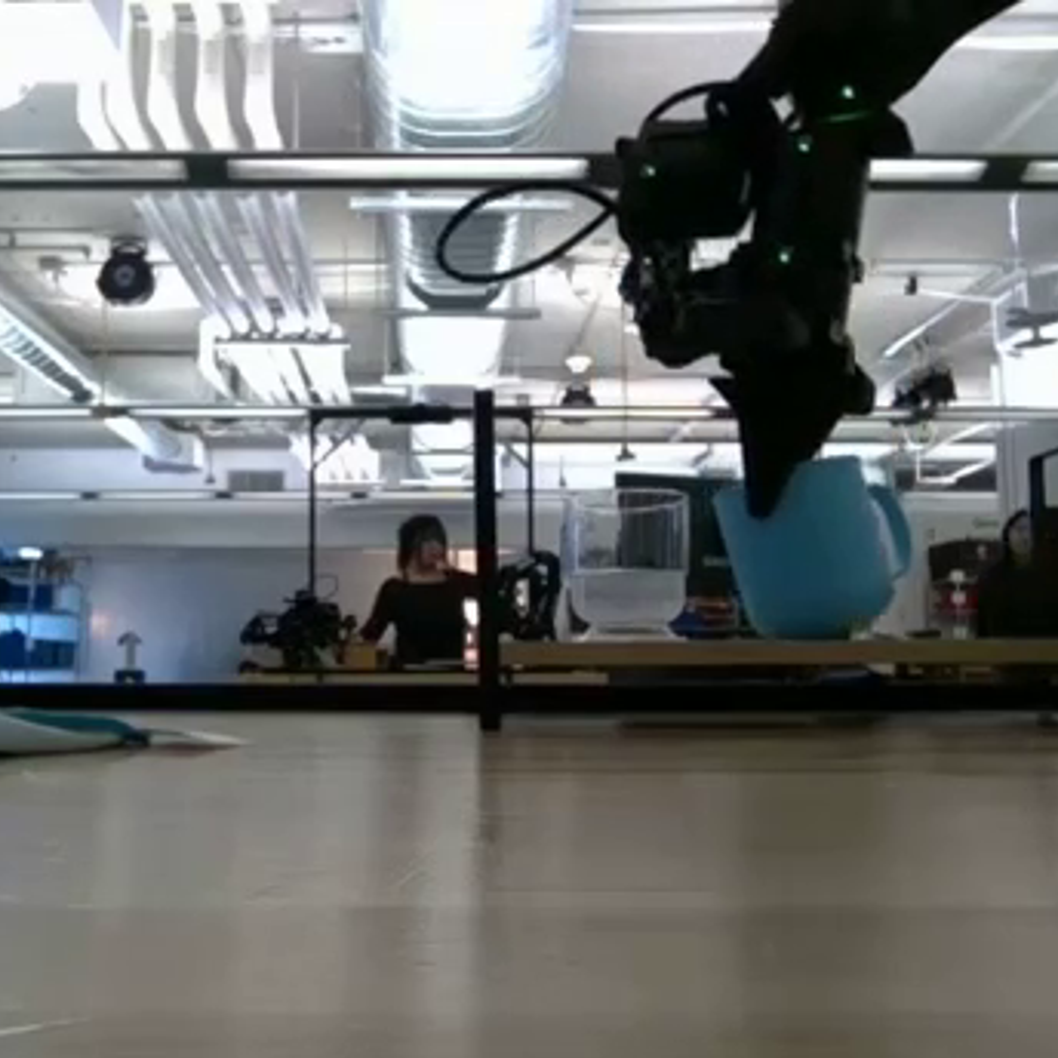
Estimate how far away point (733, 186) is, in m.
0.554
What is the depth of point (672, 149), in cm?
56.7
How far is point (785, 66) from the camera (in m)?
0.525
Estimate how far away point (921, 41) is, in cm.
51.7
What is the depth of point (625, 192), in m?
0.577
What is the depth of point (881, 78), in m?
0.530
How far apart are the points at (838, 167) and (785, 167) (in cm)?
2.6
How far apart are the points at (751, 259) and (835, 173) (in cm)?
5.7
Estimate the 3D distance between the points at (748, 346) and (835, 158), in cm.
13.5
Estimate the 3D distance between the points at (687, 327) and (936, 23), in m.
0.208
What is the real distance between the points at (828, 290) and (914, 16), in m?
0.138
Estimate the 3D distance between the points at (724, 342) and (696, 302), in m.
0.025
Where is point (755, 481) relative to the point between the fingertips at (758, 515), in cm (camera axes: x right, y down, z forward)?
-0.5, -1.8, -0.9
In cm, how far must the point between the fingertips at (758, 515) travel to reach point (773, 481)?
2.3
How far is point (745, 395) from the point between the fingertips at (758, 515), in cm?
6.7
